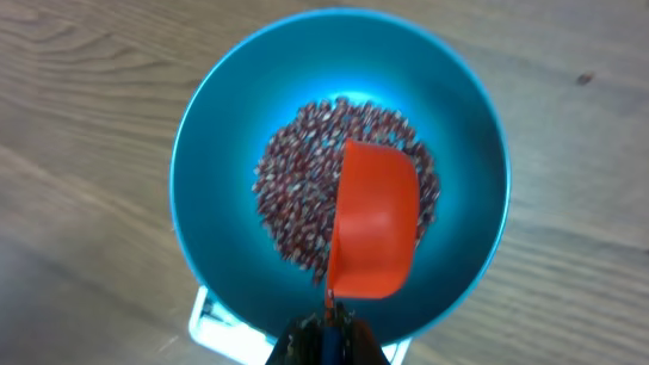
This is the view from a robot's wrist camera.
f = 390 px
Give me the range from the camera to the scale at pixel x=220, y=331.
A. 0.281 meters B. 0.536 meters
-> A.
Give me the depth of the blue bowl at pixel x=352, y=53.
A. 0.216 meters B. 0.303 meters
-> A.
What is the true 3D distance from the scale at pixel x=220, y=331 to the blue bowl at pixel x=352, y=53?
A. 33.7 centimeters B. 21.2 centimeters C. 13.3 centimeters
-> B.
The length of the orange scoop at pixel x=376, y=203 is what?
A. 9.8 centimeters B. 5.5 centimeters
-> B.
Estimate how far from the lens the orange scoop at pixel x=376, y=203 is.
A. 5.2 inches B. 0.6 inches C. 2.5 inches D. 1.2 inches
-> A.
